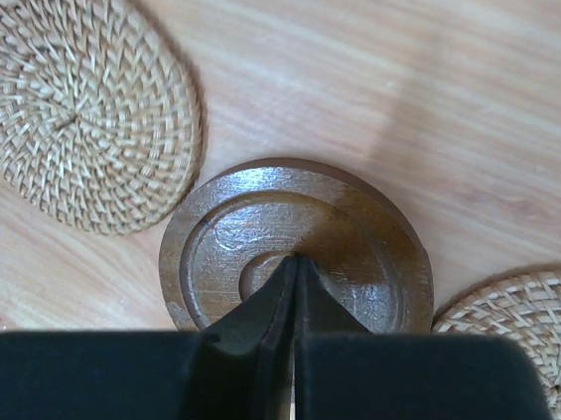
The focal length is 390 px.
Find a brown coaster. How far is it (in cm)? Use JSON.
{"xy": [268, 210], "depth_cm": 14.1}
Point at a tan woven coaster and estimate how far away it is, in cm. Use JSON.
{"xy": [100, 109], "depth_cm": 14.0}
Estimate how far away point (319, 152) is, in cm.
13.5
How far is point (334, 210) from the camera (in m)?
0.137
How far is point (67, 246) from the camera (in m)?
0.178
